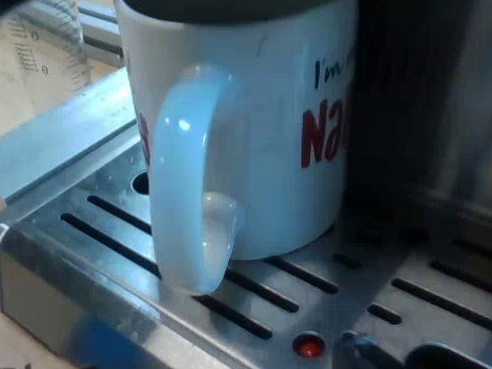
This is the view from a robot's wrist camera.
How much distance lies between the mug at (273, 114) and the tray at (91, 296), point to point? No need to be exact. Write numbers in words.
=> ten centimetres
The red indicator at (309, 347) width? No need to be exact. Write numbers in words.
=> one centimetre
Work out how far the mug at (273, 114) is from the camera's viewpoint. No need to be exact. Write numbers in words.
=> twenty-one centimetres
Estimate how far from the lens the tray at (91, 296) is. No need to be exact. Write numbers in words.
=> twenty-five centimetres
